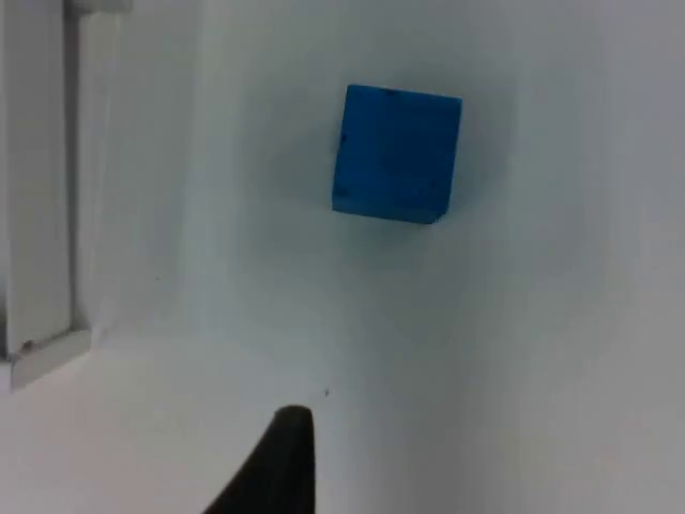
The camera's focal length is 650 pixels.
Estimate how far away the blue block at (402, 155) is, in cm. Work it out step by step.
True span: about 4.9 cm
Opposite edges: (338, 147), (454, 162)
Span in the image = sqrt((454 - 338)^2 + (162 - 147)^2) = 117 px
Distance = focal length * true span / span in the image = 650 * 4.9 / 117 = 27.2 cm
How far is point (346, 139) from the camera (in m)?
0.275
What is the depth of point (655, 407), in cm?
31.7
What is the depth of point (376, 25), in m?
0.332
